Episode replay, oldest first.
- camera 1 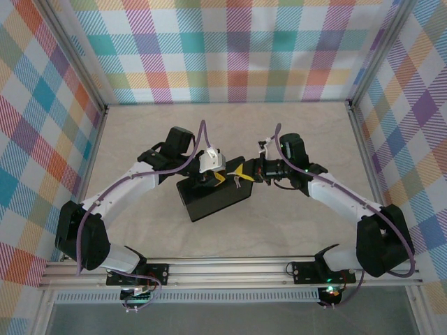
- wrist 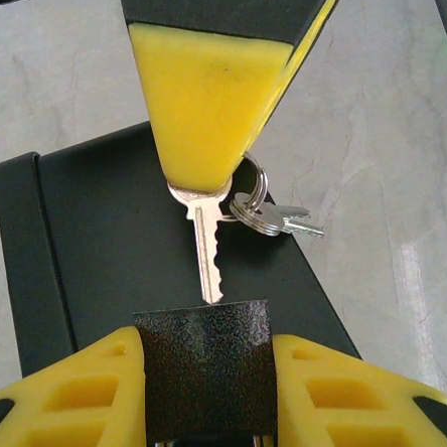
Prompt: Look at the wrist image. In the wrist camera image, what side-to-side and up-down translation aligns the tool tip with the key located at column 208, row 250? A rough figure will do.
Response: Left: 1 mm, then up: 20 mm.

